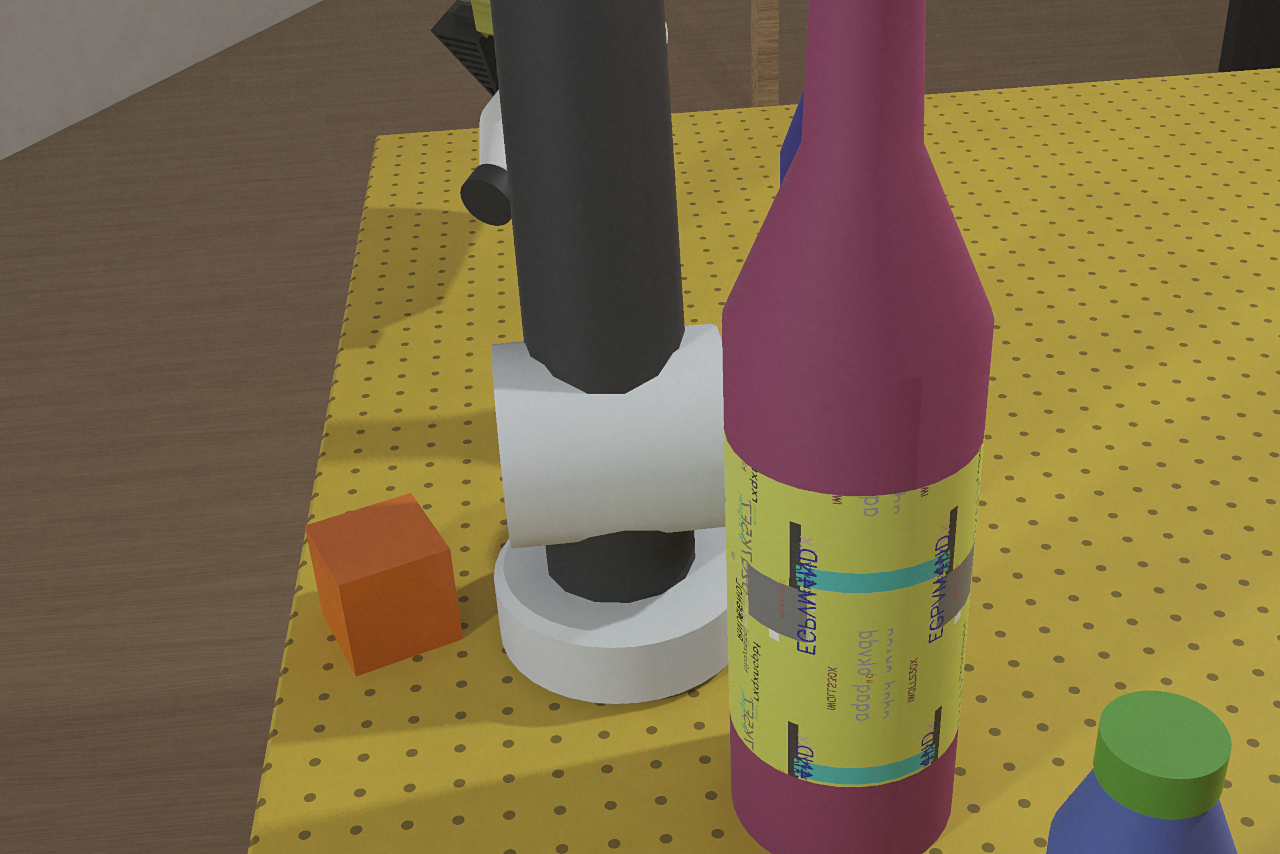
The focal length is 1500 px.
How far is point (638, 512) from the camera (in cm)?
52.9
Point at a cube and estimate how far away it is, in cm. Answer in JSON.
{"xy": [384, 583], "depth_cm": 56.8}
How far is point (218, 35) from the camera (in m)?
4.287
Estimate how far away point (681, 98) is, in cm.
378.9
